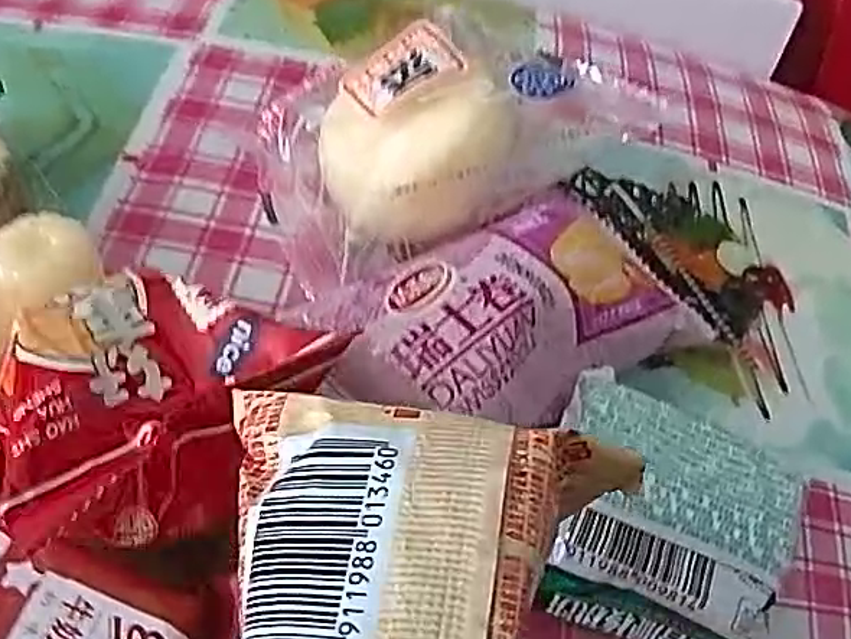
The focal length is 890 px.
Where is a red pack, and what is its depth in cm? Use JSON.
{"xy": [107, 439], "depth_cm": 16.3}
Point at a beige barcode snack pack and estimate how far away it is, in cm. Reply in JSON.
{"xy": [395, 537], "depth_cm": 11.1}
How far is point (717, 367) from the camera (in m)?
0.25
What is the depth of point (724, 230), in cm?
27.8
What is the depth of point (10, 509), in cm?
16.4
